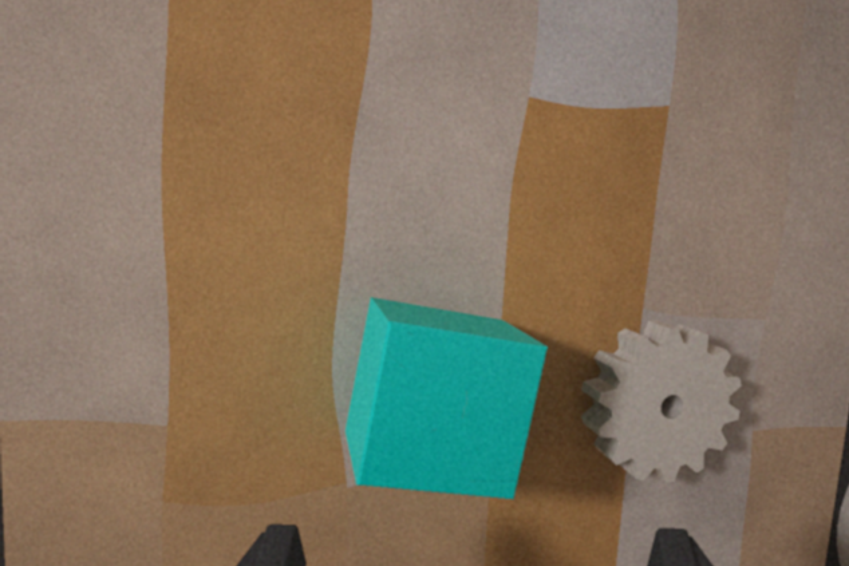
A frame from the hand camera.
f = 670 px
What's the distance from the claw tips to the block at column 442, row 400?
3.0 cm, roughly.
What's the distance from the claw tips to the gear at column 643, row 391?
7.3 cm, roughly.
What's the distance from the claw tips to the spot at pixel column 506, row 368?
3.6 cm, roughly.
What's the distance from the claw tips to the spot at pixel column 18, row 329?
10.9 cm, roughly.
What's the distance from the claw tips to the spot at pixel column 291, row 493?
6.5 cm, roughly.
